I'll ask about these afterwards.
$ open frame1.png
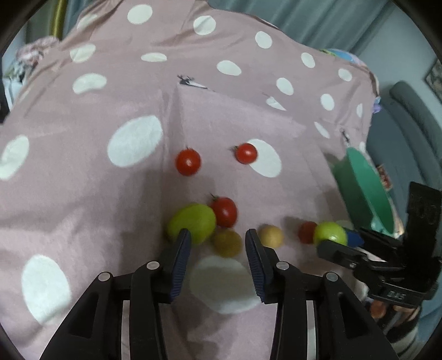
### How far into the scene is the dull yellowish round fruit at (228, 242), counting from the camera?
about 14.7 centimetres

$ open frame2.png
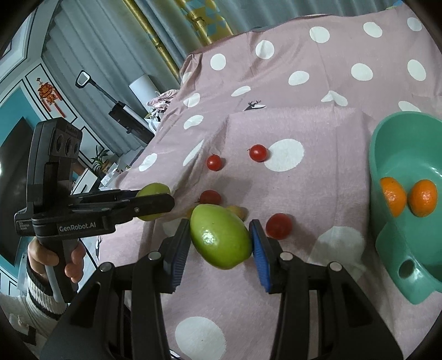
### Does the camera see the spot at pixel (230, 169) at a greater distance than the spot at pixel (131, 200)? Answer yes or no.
yes

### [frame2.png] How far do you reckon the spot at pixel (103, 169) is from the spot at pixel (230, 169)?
about 225.0 centimetres

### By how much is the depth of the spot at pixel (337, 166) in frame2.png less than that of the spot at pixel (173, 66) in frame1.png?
12.8 centimetres

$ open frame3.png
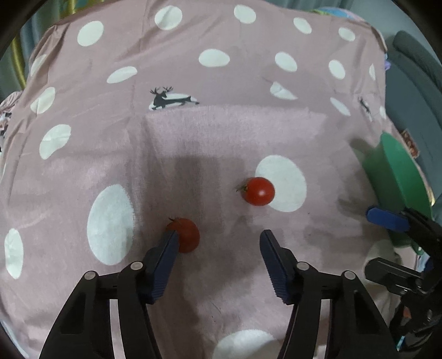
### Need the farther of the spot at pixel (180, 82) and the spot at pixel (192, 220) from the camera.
the spot at pixel (180, 82)

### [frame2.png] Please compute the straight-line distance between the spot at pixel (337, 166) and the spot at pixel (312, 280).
about 17.0 centimetres

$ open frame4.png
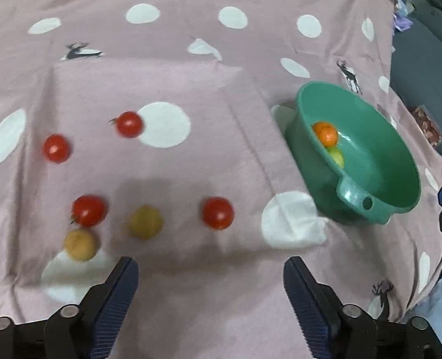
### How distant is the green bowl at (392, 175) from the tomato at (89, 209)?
about 39.0 centimetres

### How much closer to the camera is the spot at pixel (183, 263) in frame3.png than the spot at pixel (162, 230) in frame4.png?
8.4 centimetres

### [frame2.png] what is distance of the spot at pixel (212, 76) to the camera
about 56.6 centimetres

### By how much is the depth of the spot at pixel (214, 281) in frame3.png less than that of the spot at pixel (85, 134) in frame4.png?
11.5 centimetres

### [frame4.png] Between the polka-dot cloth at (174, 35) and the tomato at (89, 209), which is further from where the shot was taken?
the polka-dot cloth

